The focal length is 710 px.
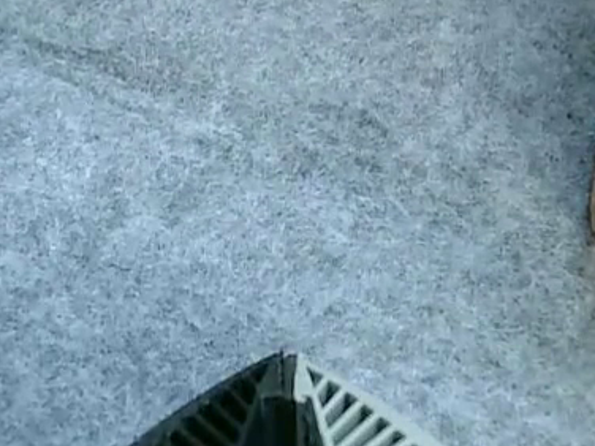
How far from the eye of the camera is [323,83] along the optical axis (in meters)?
0.179

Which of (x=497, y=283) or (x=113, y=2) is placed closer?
(x=497, y=283)

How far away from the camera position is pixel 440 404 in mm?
150

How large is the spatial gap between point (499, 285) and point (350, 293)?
3.5cm

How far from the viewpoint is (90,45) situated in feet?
0.582

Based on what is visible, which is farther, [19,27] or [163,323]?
[19,27]

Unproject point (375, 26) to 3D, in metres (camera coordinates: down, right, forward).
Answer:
(-0.050, 0.020, 0.185)

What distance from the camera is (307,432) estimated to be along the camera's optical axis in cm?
11.0

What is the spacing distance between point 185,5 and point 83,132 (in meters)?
0.042

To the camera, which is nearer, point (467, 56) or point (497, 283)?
point (497, 283)

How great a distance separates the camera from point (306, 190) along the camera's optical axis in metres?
0.167

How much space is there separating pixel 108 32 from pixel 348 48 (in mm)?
59

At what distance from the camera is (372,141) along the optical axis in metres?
0.174

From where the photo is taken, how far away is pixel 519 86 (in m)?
0.182

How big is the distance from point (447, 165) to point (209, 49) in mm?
65

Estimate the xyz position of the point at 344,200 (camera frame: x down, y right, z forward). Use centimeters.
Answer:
(-0.5, 1.1, 16.7)

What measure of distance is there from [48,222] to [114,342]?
31 mm

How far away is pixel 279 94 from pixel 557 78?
7.1 centimetres

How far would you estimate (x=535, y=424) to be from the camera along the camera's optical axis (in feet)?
0.494

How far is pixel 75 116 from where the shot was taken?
6.70 inches

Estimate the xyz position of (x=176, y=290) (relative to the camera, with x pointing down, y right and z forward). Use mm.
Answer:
(15, -26, 155)
